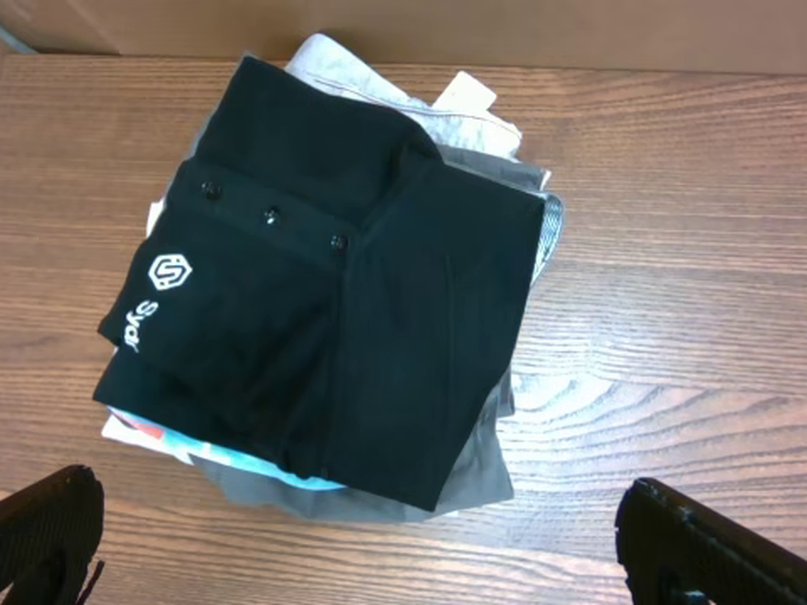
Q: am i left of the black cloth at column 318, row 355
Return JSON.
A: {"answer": false}
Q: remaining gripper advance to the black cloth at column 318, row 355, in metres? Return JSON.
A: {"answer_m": 0.176}
